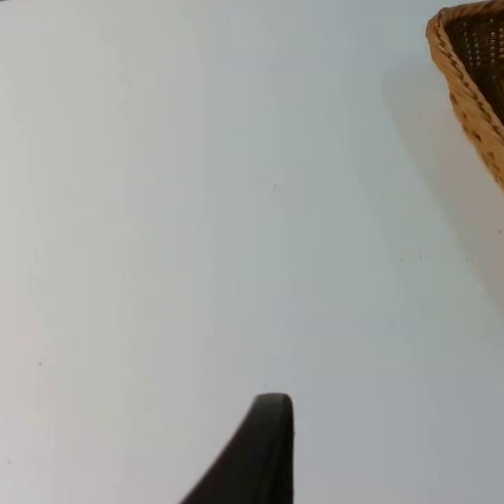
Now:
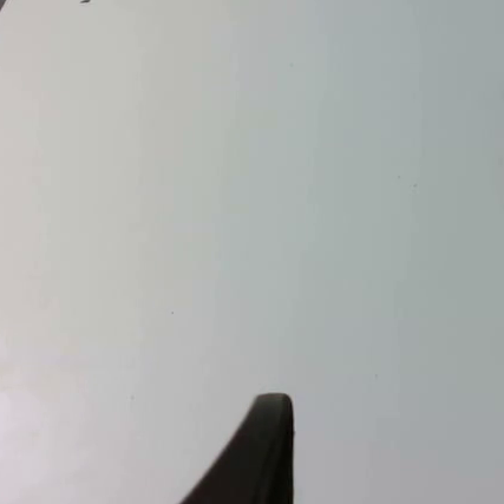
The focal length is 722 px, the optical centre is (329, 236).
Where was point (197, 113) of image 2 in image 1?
[33, 147]
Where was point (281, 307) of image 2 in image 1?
[155, 335]
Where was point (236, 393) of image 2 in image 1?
[120, 435]
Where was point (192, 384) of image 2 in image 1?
[70, 435]
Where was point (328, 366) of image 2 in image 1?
[213, 387]
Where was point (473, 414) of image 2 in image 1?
[364, 405]
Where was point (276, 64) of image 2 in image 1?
[112, 82]
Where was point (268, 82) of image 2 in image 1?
[106, 102]
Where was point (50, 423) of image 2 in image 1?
out of view
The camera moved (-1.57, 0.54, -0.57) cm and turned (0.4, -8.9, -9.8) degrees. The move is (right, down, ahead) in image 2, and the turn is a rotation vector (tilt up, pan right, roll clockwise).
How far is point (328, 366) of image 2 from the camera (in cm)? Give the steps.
Same point in image 1: (213, 387)
Lens distortion: small
With the camera's turn undone = (213, 387) rotated by (-0.4, 8.9, 9.8) degrees = (302, 378)
Shift in x = 302 - 328 = -26 px
Pixels from centre = 302 - 329 = -27 px
Depth = (focal length · move right - pixels from centre · move ahead) / shift = (722 · (-1.57) - (-27) · (-0.57)) / (-26) = (-1133.54 - 15.39) / (-26) = -1148.93 / (-26) = 44.2 cm
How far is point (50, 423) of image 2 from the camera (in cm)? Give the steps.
Same point in image 1: out of view, so can't triangulate
Depth by eye ≈ 41.2 cm
